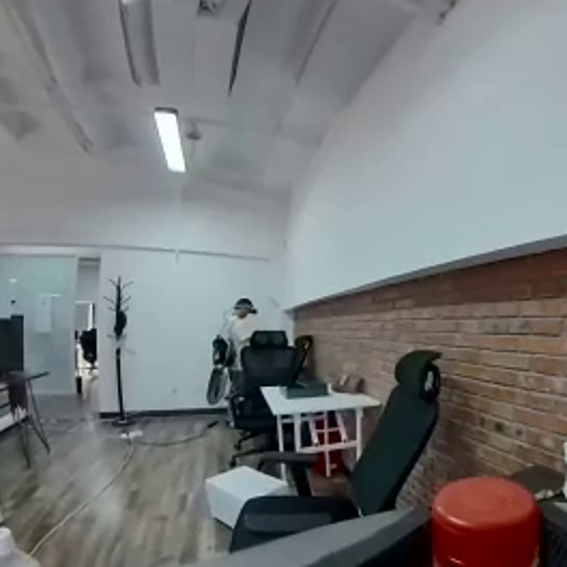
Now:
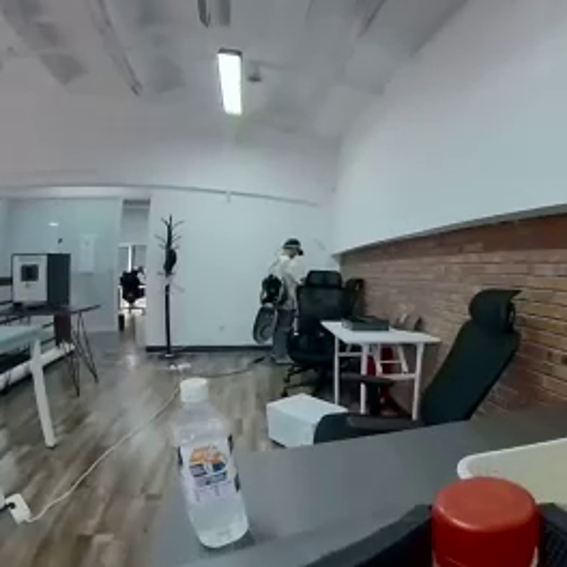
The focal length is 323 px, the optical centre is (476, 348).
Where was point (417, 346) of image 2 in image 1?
[356, 411]
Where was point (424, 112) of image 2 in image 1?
[354, 163]
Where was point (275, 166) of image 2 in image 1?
[225, 222]
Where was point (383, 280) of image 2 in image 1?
[329, 337]
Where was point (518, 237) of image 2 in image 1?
[443, 291]
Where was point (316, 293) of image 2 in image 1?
[263, 353]
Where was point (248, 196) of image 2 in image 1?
[197, 254]
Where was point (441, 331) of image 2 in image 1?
[380, 394]
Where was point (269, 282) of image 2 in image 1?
[218, 343]
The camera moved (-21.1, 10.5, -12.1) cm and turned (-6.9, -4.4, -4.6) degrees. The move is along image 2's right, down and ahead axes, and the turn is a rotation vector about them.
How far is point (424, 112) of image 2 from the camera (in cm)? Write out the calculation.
Match in image 1: (354, 163)
Lens distortion: too large to triangulate
Depth ~ 200.4 cm
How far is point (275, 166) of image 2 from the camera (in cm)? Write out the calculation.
Match in image 1: (225, 222)
Lens distortion: too large to triangulate
Depth ~ 373.0 cm
